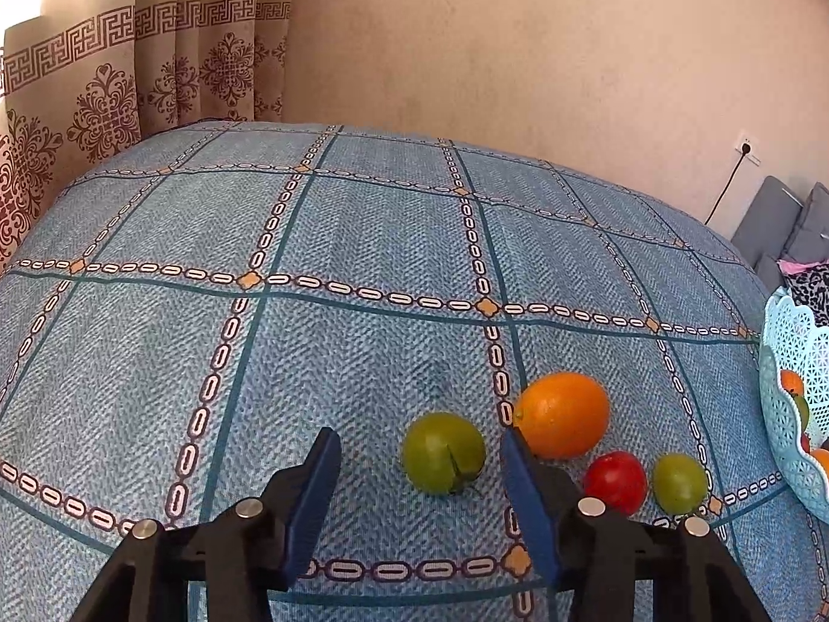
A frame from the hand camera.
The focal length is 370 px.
[request] I'm curious how wide the split green tomato near [443, 452] is.
[reply] 29 mm.
[request] Could you tell me how far apart the red tomato near [615, 482] and the blue checked bedspread near [361, 322] really are?
[reply] 135 mm.
[request] Depth to the orange near [564, 414], please.
[reply] 133 mm.
